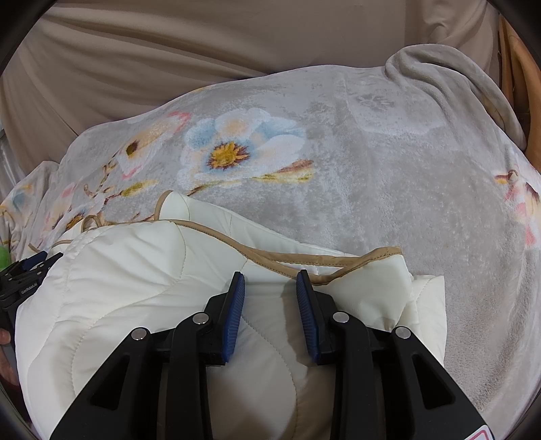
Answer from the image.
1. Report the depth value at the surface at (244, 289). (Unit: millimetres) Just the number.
119
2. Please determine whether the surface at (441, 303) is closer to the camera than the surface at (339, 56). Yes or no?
yes
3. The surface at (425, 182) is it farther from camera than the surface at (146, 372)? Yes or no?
yes
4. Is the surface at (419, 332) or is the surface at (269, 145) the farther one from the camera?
surface at (269, 145)
